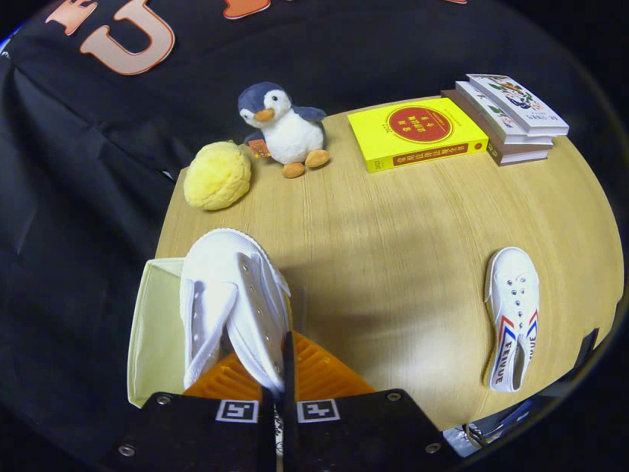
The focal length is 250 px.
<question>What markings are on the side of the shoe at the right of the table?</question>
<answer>It has red and blue stripes along with some dark lettering.</answer>
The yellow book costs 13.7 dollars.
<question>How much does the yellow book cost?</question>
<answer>The yellow book costs 13.7 dollars.</answer>
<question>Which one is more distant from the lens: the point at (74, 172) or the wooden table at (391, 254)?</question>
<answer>point at (74, 172)</answer>
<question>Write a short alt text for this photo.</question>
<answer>A robot gripper holds a white shoe over a table with another shoe, a plush penguin, a fluffy yellow ball and some books.</answer>
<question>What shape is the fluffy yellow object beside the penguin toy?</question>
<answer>Roughly round, like a ball</answer>
